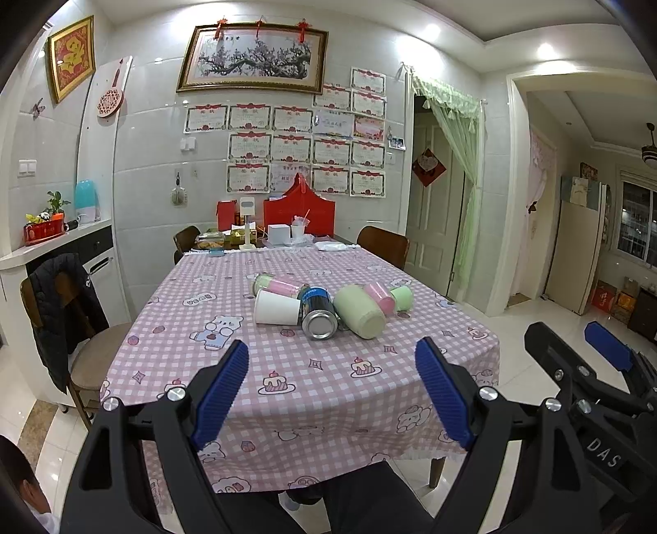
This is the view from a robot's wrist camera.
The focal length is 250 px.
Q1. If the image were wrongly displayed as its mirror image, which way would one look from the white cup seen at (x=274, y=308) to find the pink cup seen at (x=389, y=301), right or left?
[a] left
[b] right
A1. [a]

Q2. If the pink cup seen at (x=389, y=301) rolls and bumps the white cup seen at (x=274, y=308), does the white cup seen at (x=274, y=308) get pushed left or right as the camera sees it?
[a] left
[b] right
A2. [a]

